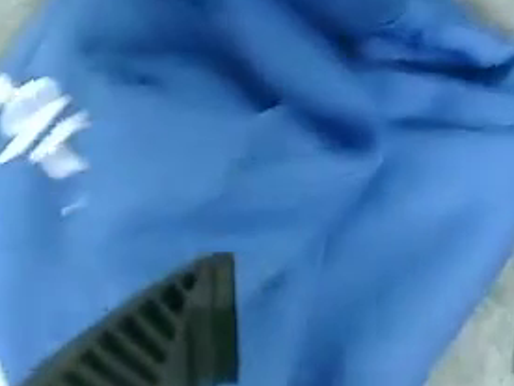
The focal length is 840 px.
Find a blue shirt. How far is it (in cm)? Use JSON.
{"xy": [231, 151], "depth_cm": 19.8}
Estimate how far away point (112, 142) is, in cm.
20.0
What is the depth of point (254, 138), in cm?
19.9
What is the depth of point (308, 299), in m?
0.209
